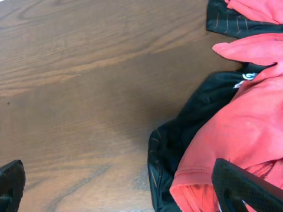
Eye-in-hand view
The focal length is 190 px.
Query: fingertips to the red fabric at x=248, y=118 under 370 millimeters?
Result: yes
